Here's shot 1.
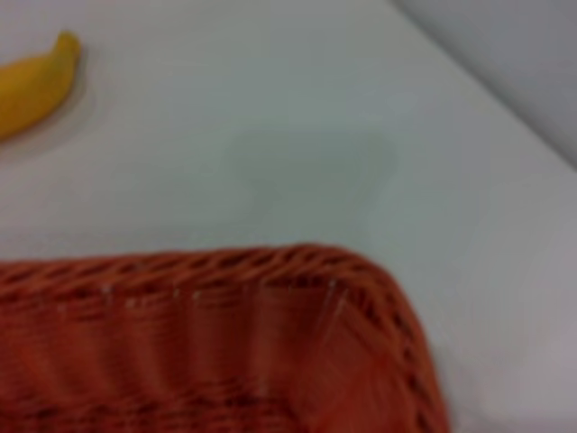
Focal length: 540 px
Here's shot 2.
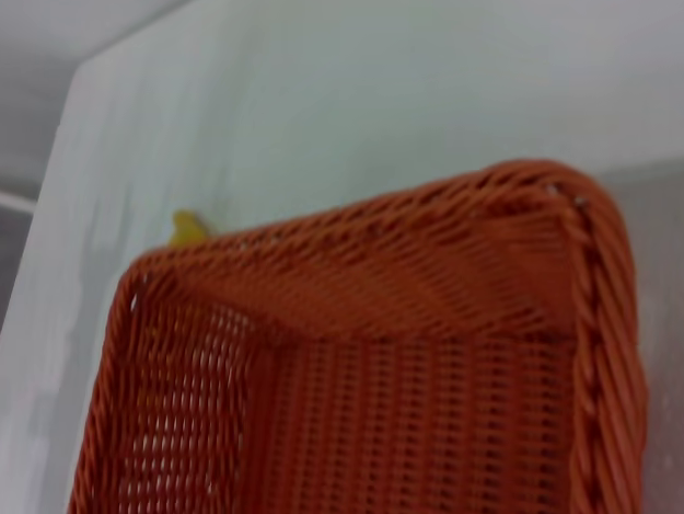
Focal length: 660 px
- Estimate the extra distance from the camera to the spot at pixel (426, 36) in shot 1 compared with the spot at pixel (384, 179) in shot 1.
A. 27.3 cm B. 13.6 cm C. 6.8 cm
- C.
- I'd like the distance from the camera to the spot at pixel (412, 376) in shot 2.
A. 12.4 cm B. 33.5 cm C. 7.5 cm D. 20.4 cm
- B.
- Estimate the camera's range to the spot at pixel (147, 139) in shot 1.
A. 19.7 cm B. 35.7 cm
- B.
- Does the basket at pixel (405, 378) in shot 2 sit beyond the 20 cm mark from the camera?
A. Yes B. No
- A.
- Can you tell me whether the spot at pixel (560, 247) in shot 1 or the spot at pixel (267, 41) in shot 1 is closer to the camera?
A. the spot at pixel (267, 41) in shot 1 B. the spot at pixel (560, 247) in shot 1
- B.
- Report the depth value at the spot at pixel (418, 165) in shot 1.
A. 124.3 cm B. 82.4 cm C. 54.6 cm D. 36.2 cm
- D.
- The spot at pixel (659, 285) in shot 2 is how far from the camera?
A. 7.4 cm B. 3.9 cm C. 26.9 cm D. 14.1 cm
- C.
